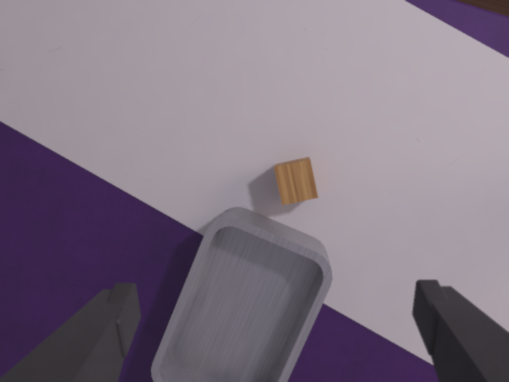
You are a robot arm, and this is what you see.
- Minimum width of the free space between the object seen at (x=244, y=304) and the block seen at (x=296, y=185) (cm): 2
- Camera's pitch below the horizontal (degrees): 82
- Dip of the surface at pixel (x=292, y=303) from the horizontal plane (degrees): 0
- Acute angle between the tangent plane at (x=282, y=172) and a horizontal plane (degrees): 0
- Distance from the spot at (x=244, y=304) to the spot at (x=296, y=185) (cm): 13
